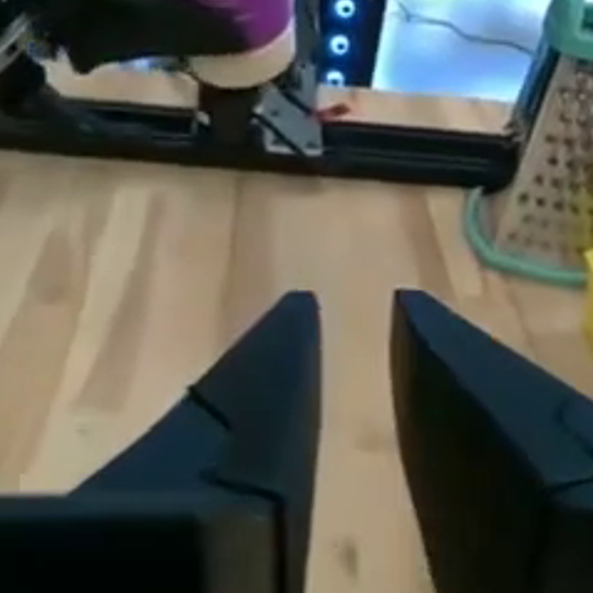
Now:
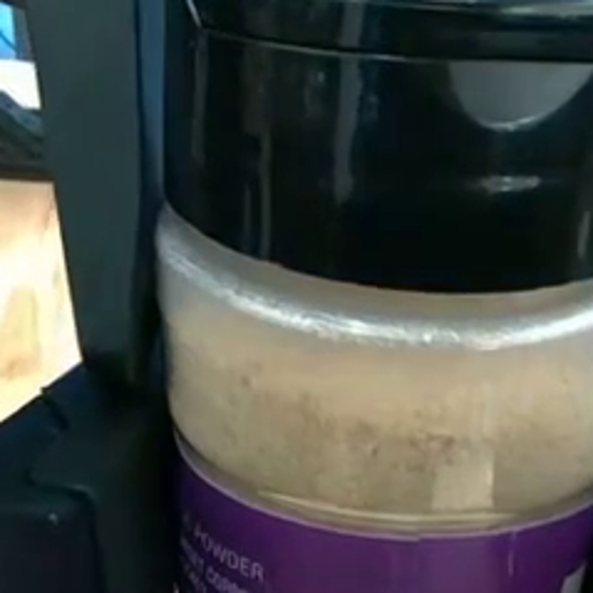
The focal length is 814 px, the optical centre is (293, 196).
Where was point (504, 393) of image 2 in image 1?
moved
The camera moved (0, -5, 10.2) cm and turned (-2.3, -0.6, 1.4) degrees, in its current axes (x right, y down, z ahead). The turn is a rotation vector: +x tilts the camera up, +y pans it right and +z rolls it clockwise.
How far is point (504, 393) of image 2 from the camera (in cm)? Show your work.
In image 1: it moved, so can't triangulate
Depth ≈ 6.2 cm
